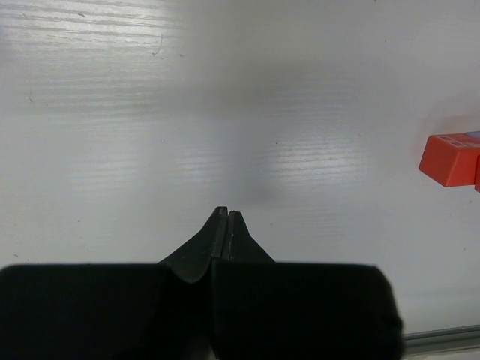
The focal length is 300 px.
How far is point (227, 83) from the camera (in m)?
0.18
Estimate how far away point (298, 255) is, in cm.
26.5
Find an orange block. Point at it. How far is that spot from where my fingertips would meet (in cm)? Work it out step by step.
Where the fingertips would meet: at (227, 215), depth ~ 14.9 cm
Orange block: at (451, 157), depth ~ 20.6 cm
Forward = object depth - fingertip depth = 20.6 - 14.9 = 5.7 cm
Right of the fingertips ~ 15.5 cm
Down from the fingertips ~ -3.5 cm
Straight-line distance = sqrt(forward**2 + right**2 + down**2) = sqrt(5.7**2 + 15.5**2 + (-3.5)**2) = 16.9 cm
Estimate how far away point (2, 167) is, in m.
0.19
